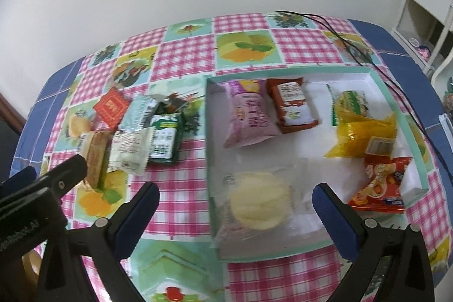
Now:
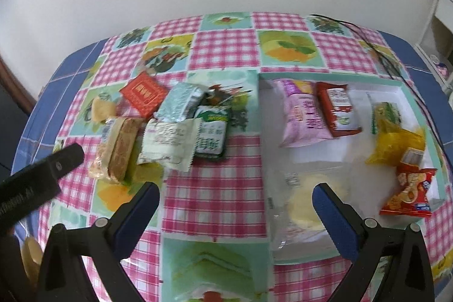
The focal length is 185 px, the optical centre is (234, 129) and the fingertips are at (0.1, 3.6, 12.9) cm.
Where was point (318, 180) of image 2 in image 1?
[263, 179]
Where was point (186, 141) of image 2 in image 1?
[141, 148]
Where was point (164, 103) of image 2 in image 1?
[126, 115]
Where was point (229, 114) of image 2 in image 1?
[179, 121]
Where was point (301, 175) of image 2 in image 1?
[240, 174]
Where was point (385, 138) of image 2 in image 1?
[344, 128]
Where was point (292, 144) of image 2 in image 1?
[236, 143]
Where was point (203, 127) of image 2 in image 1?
[155, 134]
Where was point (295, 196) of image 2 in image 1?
[230, 195]
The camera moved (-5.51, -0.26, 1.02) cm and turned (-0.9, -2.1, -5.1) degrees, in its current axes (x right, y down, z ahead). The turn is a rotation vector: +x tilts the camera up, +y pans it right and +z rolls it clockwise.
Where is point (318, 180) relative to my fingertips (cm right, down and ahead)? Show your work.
Same point in image 1: (263, 179)
Lens distortion: too large to triangulate
Estimated depth ≈ 15.2 cm
Right of the camera ≈ 7.7 cm
Down from the camera ≈ 4.7 cm
Offset = (right, down, depth) - fingertips = (7.7, 4.7, 15.2) - (0.1, 3.6, 12.9) = (7.6, 1.1, 2.3) cm
Between the fingers? no
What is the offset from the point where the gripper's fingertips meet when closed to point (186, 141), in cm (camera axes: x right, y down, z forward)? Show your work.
Same point in image 1: (141, 148)
Lens distortion: too large to triangulate
Estimated depth ≈ 20.4 cm
Right of the camera = (x - centre x) × depth / focal length = (186 - 234) × 20.4 / 185 = -5.3 cm
Down from the camera = (y - centre y) × depth / focal length = (141 - 129) × 20.4 / 185 = 1.3 cm
Offset = (right, down, depth) - fingertips = (-5.3, 1.3, 20.4) - (0.1, 3.6, 12.9) = (-5.4, -2.3, 7.5) cm
Between the fingers? no
